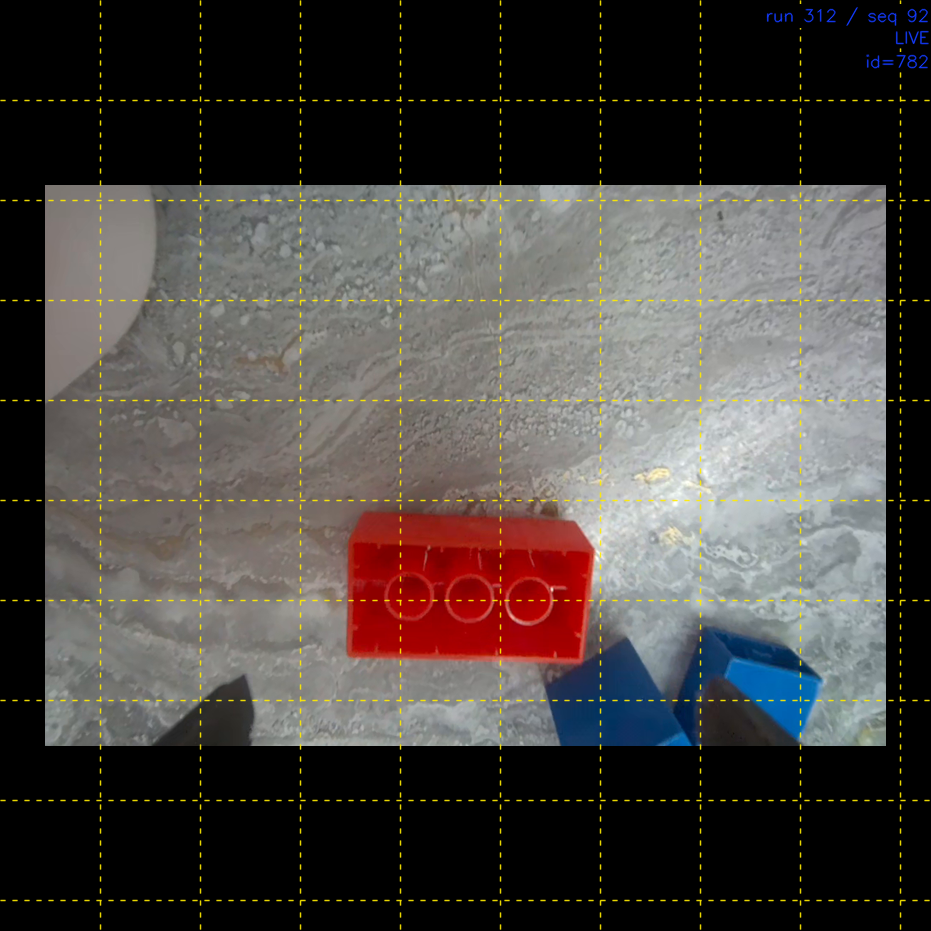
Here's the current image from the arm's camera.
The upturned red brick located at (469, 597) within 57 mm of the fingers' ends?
Yes

